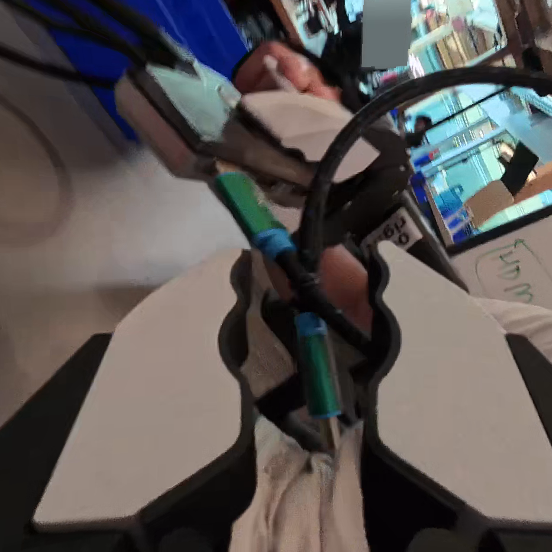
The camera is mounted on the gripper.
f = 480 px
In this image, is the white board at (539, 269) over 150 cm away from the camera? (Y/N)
N
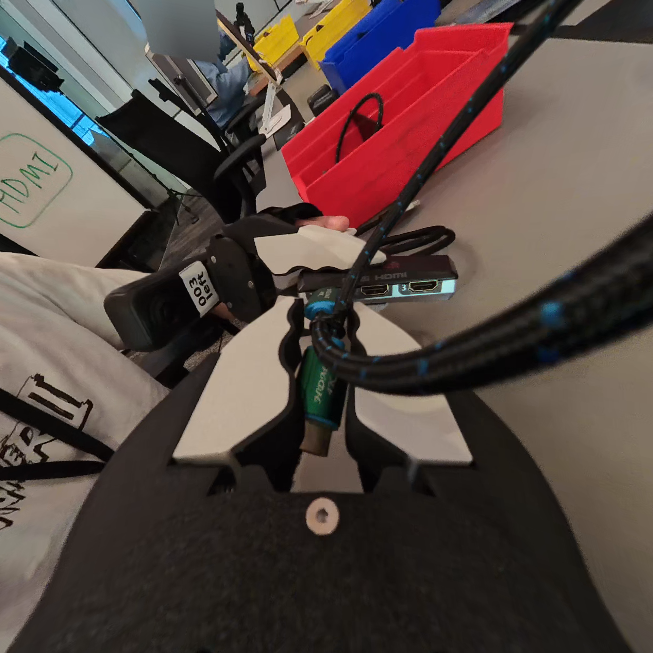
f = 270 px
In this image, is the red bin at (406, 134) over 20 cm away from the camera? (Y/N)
Y
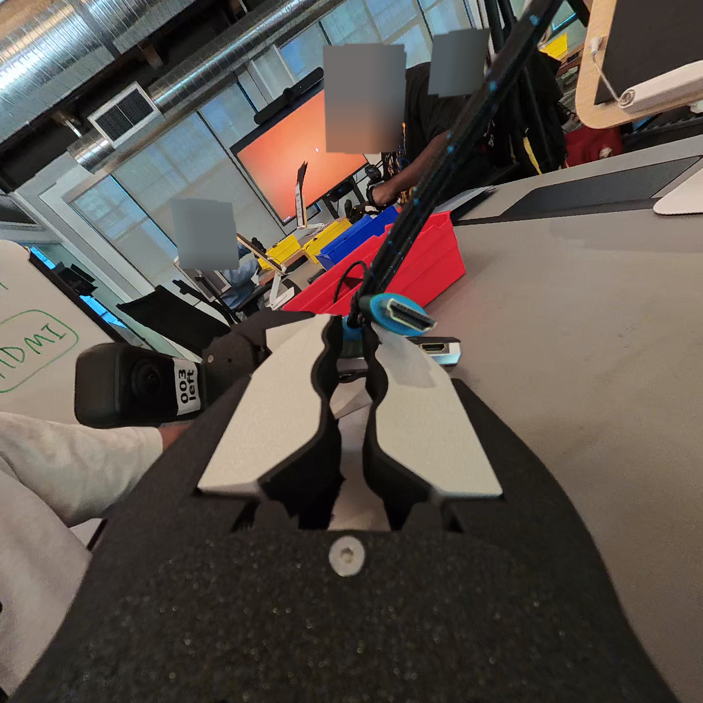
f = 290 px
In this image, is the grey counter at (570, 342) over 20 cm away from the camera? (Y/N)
Y
